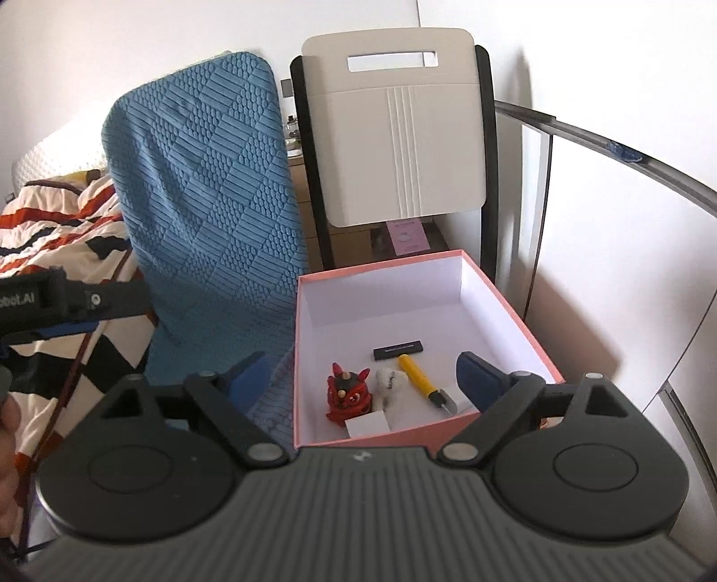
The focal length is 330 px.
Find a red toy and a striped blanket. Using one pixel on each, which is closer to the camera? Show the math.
Red toy: pixel (349, 396), depth ≈ 38.4 cm
Striped blanket: pixel (95, 247), depth ≈ 55.5 cm
Compare the depths: 38.4 < 55.5
Closer: red toy
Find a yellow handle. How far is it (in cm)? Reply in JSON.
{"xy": [409, 366], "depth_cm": 48.6}
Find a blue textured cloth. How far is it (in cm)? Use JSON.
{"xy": [195, 150], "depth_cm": 47.9}
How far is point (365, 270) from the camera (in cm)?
56.6
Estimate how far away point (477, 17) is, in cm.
58.7
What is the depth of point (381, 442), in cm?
28.5
